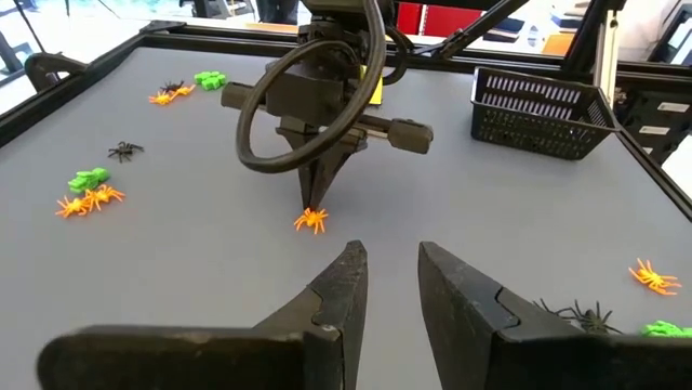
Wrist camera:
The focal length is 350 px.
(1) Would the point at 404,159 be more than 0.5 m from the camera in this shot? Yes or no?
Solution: no
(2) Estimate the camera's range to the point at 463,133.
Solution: 0.441 m
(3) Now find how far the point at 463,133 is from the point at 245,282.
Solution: 0.318 m
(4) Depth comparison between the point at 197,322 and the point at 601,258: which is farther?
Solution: the point at 601,258
